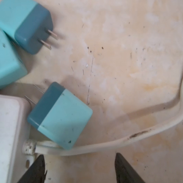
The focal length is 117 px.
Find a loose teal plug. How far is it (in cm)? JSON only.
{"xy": [60, 114], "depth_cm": 9.9}
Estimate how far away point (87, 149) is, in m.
0.113
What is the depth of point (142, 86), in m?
0.134
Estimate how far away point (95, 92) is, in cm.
13.0
